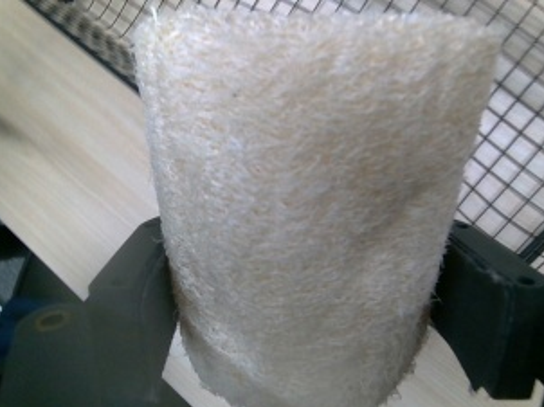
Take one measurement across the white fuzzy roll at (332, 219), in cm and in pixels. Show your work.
Physical size ~ 5.1 cm
Endpoints: (160, 215), (448, 222)
Apparent size = sqrt((448 - 160)**2 + (222 - 215)**2) = 288 px
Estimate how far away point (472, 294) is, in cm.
7.7
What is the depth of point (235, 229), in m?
0.063
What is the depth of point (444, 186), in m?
0.062
